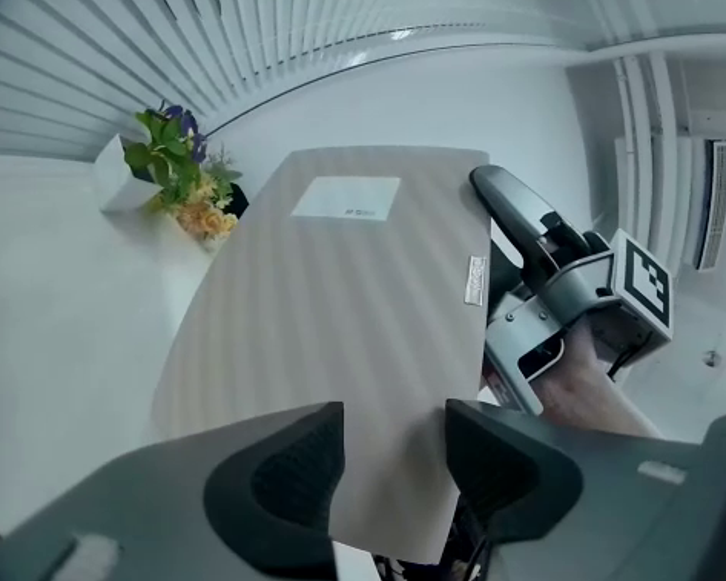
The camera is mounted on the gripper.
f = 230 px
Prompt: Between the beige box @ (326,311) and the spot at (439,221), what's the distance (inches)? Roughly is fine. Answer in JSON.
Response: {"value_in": 3}

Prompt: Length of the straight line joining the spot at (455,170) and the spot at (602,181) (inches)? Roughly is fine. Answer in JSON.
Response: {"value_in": 84}

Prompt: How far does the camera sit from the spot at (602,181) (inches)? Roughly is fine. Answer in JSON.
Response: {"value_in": 44}

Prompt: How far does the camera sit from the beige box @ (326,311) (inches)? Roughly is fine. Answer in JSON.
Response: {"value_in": 5}

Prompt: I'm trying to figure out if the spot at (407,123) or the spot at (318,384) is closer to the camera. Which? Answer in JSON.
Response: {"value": "spot at (318,384)"}

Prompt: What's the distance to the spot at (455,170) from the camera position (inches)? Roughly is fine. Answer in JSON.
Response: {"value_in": 7}

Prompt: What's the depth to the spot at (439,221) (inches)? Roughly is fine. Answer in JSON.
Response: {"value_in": 5}

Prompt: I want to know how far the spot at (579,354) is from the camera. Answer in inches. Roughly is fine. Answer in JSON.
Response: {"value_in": 4}

